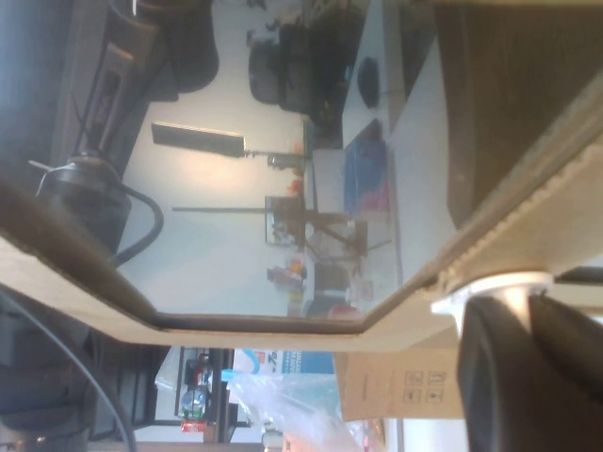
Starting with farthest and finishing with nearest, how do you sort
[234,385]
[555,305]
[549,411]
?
[234,385], [555,305], [549,411]

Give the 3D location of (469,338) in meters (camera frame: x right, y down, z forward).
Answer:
(0.033, 0.020, 0.107)

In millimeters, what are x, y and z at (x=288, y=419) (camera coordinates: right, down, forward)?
(-10, 351, 1068)

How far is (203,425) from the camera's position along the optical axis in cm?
186.5

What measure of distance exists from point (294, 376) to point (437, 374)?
0.573 metres

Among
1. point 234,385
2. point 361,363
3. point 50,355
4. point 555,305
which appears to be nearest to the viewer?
point 555,305

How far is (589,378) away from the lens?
0.280 feet

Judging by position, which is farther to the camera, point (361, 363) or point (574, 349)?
point (361, 363)

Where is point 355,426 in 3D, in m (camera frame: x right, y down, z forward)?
(0.115, 0.364, 1.071)

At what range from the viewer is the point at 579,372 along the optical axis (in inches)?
3.40

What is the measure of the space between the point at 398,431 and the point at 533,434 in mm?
895

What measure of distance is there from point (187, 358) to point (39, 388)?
5.434ft

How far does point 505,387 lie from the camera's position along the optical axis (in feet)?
0.277

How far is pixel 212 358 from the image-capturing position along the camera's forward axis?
1.938 metres

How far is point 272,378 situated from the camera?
107.9cm

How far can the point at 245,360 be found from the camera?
4.139ft

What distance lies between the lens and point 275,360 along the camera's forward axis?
128.5 cm

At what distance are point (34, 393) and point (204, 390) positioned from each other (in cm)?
168.2

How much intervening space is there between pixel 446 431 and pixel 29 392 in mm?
518

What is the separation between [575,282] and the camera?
251mm

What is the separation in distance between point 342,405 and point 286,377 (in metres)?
0.563

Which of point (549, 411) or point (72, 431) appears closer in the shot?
point (549, 411)
